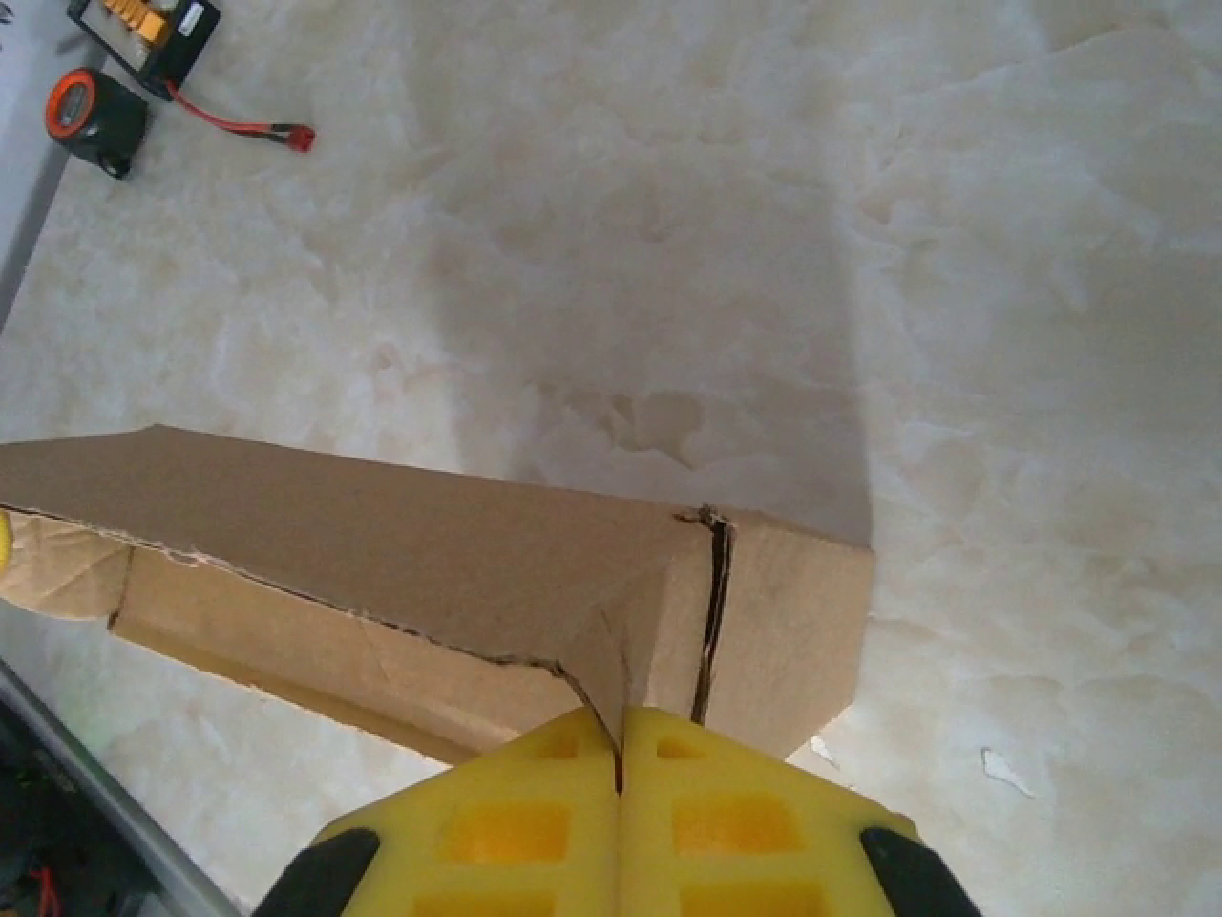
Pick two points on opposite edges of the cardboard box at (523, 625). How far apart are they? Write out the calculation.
Real size ~ 21.7 cm
Edges: (16, 552), (853, 673)
Size in the image = sqrt((853 - 16)**2 + (673 - 552)**2) = 846 px
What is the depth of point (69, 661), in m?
0.435
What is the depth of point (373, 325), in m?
0.368
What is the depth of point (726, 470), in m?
0.275
